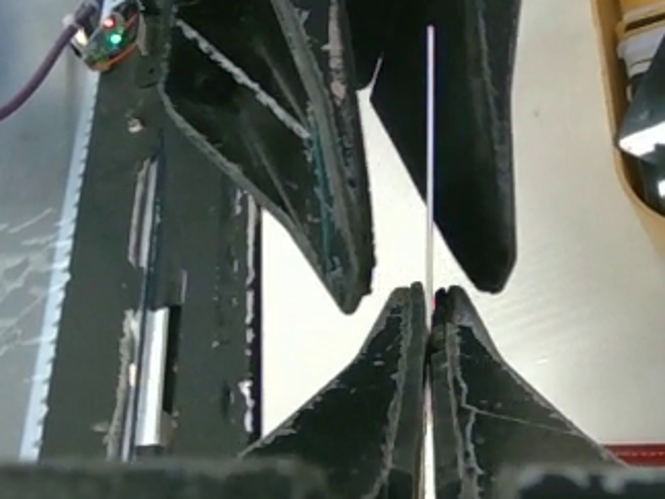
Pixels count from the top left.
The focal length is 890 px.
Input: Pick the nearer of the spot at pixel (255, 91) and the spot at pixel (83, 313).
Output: The spot at pixel (255, 91) is nearer the lens.
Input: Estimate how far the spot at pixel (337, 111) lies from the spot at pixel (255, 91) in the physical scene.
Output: About 34 mm, straight-line.
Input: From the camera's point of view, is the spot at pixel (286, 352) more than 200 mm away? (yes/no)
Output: Yes
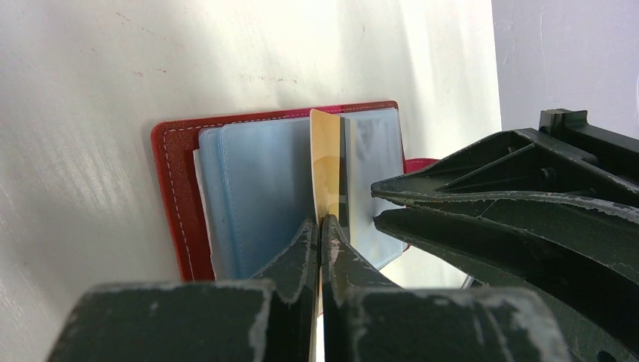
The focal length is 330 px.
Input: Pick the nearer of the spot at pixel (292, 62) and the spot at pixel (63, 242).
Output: The spot at pixel (63, 242) is nearer the lens.
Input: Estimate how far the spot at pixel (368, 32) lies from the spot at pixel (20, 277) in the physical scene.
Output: About 191 mm, straight-line.
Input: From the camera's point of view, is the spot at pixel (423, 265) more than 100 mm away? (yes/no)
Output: Yes
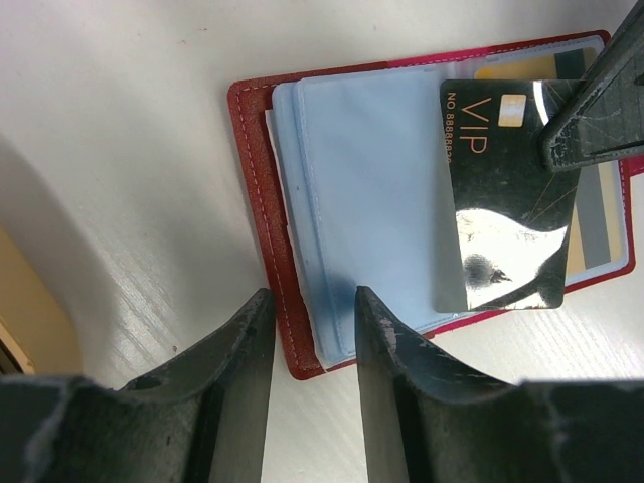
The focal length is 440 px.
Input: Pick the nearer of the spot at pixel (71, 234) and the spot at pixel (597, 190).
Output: The spot at pixel (71, 234) is nearer the lens.
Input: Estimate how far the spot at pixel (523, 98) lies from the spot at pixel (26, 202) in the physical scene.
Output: About 166 mm, straight-line.
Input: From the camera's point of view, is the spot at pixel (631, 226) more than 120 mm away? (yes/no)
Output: Yes
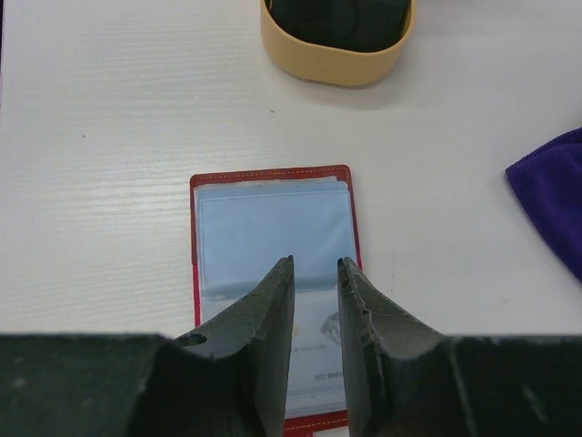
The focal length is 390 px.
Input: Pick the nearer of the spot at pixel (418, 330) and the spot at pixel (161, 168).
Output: The spot at pixel (418, 330) is nearer the lens.
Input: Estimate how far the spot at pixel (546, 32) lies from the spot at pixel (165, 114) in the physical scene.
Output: About 309 mm, straight-line.
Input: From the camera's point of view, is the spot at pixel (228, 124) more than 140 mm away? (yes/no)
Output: Yes
